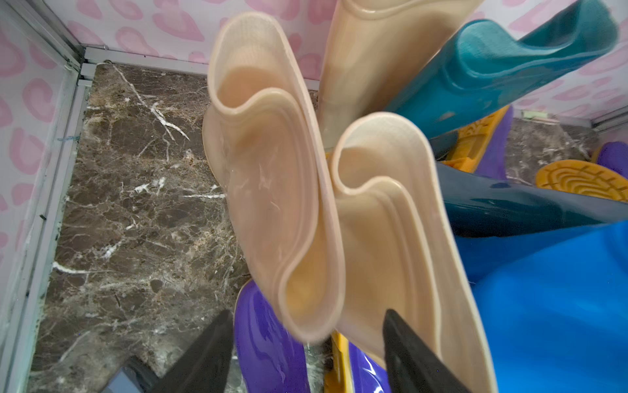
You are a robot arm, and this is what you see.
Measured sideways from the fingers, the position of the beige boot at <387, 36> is 0.06 m to the right.
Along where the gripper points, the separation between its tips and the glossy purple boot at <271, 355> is 0.10 m.
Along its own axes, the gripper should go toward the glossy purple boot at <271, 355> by 0.04 m to the left and 0.20 m down.
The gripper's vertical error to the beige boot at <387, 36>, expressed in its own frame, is 0.11 m up.
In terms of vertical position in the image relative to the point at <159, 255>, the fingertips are further down.
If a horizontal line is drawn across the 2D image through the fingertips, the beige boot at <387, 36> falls above it.
